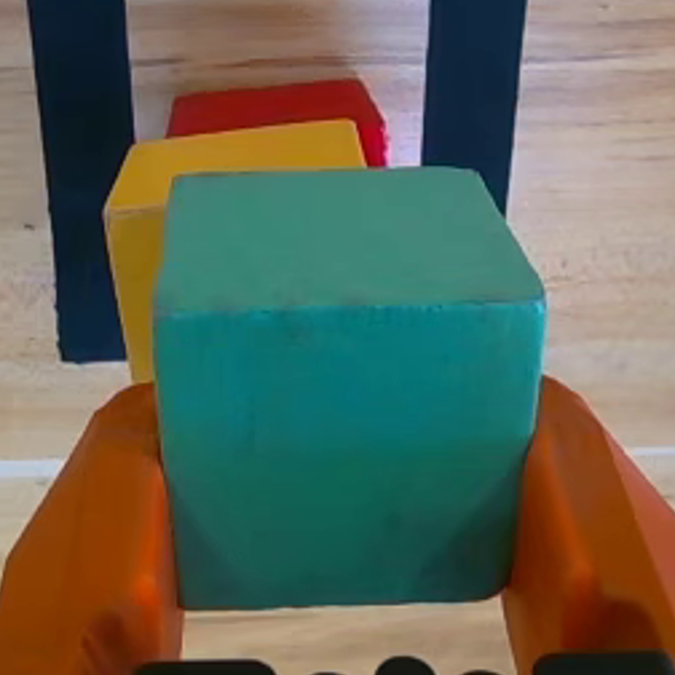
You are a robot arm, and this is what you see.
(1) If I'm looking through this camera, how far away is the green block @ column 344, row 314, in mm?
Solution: 102 mm
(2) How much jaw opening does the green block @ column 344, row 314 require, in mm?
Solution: 38 mm
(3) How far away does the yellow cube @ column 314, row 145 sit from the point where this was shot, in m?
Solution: 0.173 m
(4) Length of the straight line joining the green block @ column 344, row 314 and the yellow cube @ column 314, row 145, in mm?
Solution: 77 mm
